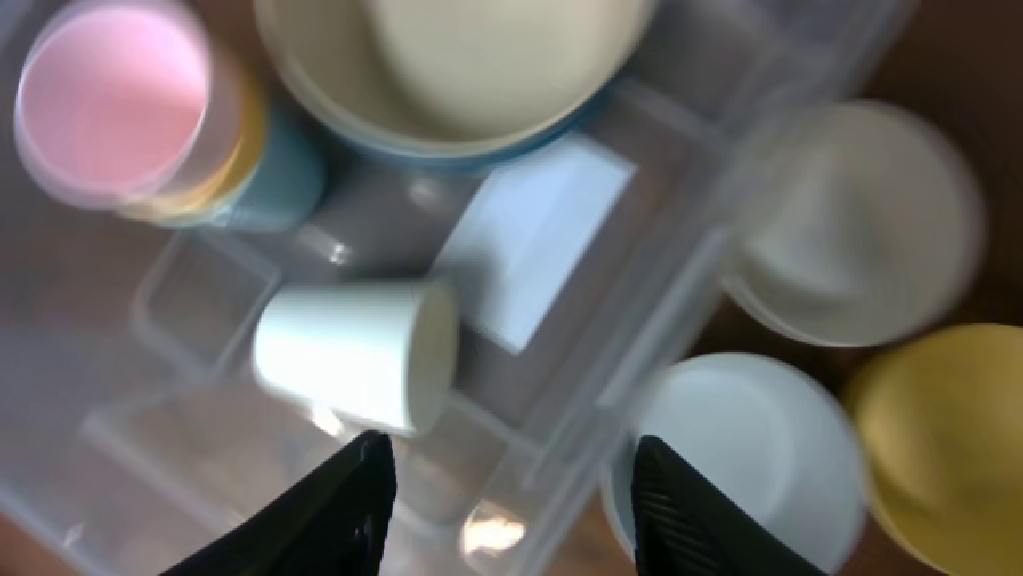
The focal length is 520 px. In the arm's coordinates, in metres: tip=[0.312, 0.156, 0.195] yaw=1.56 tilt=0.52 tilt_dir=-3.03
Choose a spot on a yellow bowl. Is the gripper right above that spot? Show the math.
Yellow bowl: at (935, 397)
Where the gripper would land: (534, 376)
Error right in the picture ≈ 0.222 m
Error up in the picture ≈ -0.011 m
Picture right, in the arm's axes = (cos(yaw), sin(yaw)) = (cos(1.56), sin(1.56)) = (0.011, 1.000)
Picture up, in the arm's axes = (-sin(yaw), cos(yaw)) = (-1.000, 0.011)
Move = error right * picture right + error up * picture up = 0.222 * (0.011, 1.000) + (-0.011) * (-1.000, 0.011) = (0.013, 0.222) m
New position = tip + move = (0.312, 0.156) + (0.013, 0.222) = (0.325, 0.378) m
Length of the move = sqrt(0.013^2 + 0.222^2) = 0.222 m
Lined up (within 0.02 m)? 0.222 >= 0.02, so no
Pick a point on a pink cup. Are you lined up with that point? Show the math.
Pink cup: at (130, 88)
Where the gripper would land: (534, 376)
Error right in the picture ≈ -0.148 m
Error up in the picture ≈ 0.116 m
Picture right, in the arm's axes = (cos(yaw), sin(yaw)) = (cos(1.56), sin(1.56)) = (0.011, 1.000)
Picture up, in the arm's axes = (-sin(yaw), cos(yaw)) = (-1.000, 0.011)
Move = error right * picture right + error up * picture up = -0.148 * (0.011, 1.000) + 0.116 * (-1.000, 0.011) = (-0.118, -0.147) m
New position = tip + move = (0.312, 0.156) + (-0.118, -0.147) = (0.194, 0.009) m
Length of the move = sqrt((-0.118)^2 + (-0.147)^2) = 0.189 m
Lined up (within 0.02 m)? 0.189 >= 0.02, so no
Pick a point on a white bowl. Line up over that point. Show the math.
White bowl: at (854, 266)
Where the gripper would land: (534, 376)
Error right in the picture ≈ 0.181 m
Error up in the picture ≈ 0.063 m
Picture right, in the arm's axes = (cos(yaw), sin(yaw)) = (cos(1.56), sin(1.56)) = (0.011, 1.000)
Picture up, in the arm's axes = (-sin(yaw), cos(yaw)) = (-1.000, 0.011)
Move = error right * picture right + error up * picture up = 0.181 * (0.011, 1.000) + 0.063 * (-1.000, 0.011) = (-0.061, 0.182) m
New position = tip + move = (0.312, 0.156) + (-0.061, 0.182) = (0.251, 0.338) m
Length of the move = sqrt((-0.061)^2 + 0.182^2) = 0.192 m
Lined up before the move (within 0.02 m)? 0.192 >= 0.02, so no
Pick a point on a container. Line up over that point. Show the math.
Container: at (119, 496)
Where the gripper would land: (534, 376)
Error right in the picture ≈ -0.254 m
Error up in the picture ≈ -0.077 m
Picture right, in the arm's axes = (cos(yaw), sin(yaw)) = (cos(1.56), sin(1.56)) = (0.011, 1.000)
Picture up, in the arm's axes = (-sin(yaw), cos(yaw)) = (-1.000, 0.011)
Move = error right * picture right + error up * picture up = -0.254 * (0.011, 1.000) + (-0.077) * (-1.000, 0.011) = (0.074, -0.255) m
New position = tip + move = (0.312, 0.156) + (0.074, -0.255) = (0.386, -0.099) m
Length of the move = sqrt(0.074^2 + (-0.255)^2) = 0.266 m
Lined up before the move (within 0.02 m)? 0.266 >= 0.02, so no
